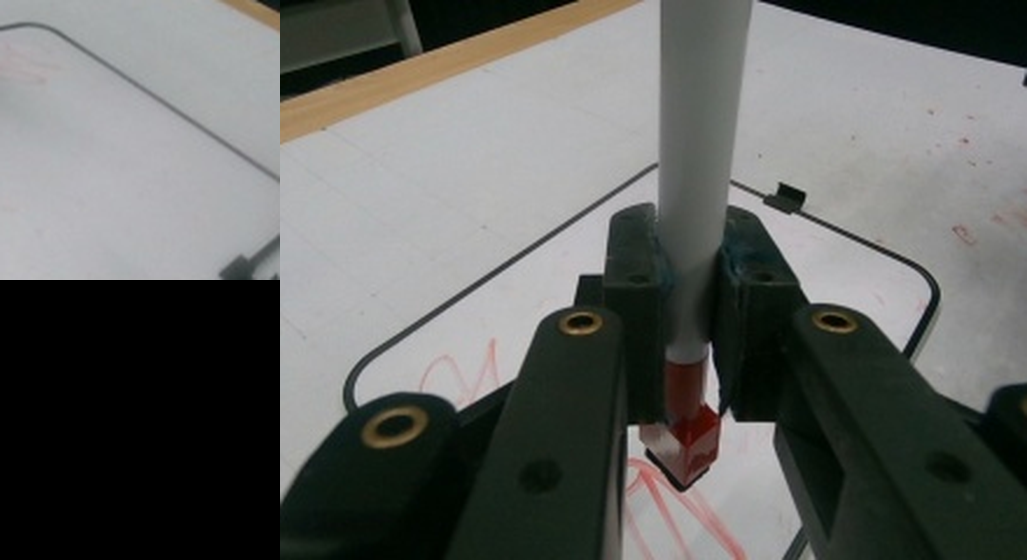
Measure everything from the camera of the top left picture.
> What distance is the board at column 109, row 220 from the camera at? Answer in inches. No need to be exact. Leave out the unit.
9
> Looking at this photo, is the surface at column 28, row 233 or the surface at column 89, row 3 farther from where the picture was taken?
surface at column 89, row 3
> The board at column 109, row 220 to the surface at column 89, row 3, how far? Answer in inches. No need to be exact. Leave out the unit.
9
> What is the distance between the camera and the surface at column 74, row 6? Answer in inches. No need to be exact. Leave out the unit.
15
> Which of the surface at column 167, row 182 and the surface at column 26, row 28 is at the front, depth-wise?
surface at column 167, row 182
